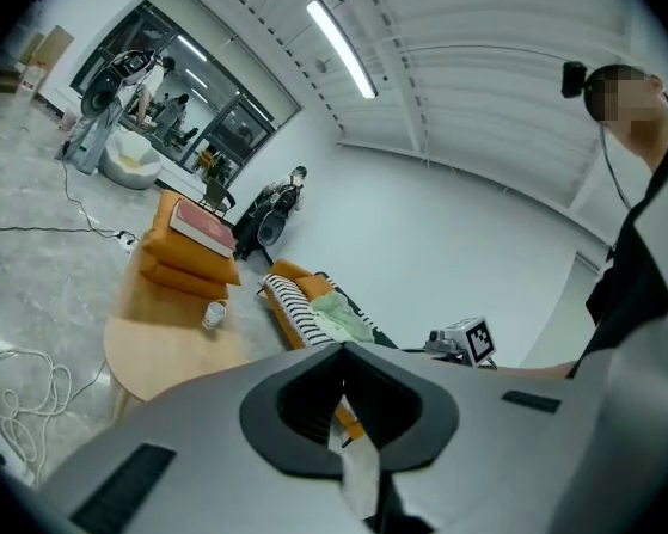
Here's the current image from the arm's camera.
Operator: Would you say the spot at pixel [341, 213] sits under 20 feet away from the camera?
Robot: Yes.
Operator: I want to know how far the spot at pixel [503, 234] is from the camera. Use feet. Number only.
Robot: 4.3
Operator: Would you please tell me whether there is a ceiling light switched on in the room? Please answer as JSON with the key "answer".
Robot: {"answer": "yes"}
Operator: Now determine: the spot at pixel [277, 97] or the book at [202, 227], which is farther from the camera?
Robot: spot at pixel [277, 97]
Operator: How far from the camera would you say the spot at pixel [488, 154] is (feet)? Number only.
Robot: 4.4
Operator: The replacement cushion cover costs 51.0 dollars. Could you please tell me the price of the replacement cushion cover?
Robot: 51.0 dollars
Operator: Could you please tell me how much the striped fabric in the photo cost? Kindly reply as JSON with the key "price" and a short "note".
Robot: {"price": null, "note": "The photo does not show what the striped fabric cost, so I can't tell."}
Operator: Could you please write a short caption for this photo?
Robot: A gripper's view of a bright room with a wooden table, orange cushions and people in the background.
